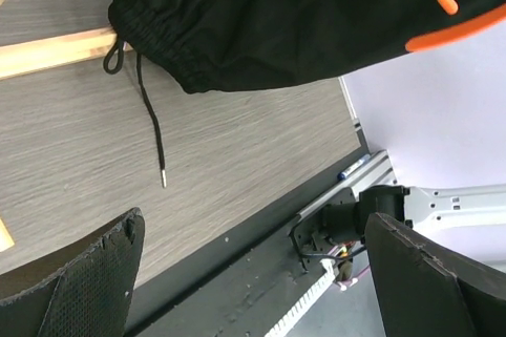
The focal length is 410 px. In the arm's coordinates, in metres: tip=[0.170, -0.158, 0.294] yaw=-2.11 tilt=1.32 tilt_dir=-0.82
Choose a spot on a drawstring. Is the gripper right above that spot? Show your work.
Drawstring: at (156, 133)
Going straight down, the gripper lands at: (2, 259)
Error right in the picture ≈ 0.133 m
Error up in the picture ≈ 0.150 m
Picture right, in the arm's axes = (cos(yaw), sin(yaw)) = (cos(-2.11), sin(-2.11)) = (-0.513, -0.858)
Picture up, in the arm's axes = (-sin(yaw), cos(yaw)) = (0.858, -0.513)
Move = error right × picture right + error up × picture up = 0.133 × (-0.513, -0.858) + 0.150 × (0.858, -0.513) = (0.060, -0.191) m
New position = tip + move = (0.170, -0.158) + (0.060, -0.191) = (0.230, -0.349) m
Length of the move = √(0.060² + (-0.191)²) = 0.200 m
Lined up (within 0.02 m)? 0.200 ≥ 0.02, so no
